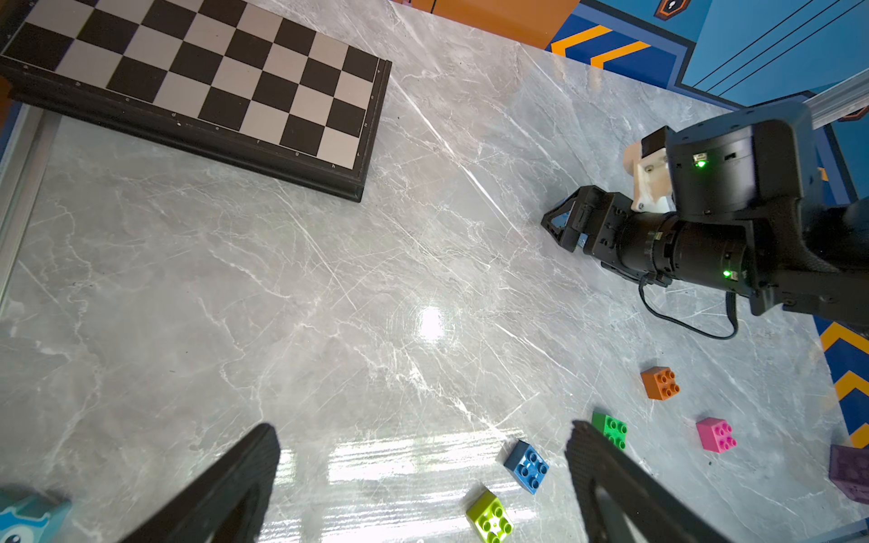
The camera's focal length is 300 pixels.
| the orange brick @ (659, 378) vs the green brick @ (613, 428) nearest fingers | green brick |
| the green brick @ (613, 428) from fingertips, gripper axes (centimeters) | 22.2 to the right, 23.1 down, 17.5 forward |
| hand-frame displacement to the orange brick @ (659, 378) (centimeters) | 30.3 to the right, 20.9 down, 22.7 forward |
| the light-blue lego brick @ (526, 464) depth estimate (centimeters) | 31.5 |
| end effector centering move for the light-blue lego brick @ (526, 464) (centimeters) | 10.6 to the right, 22.6 down |
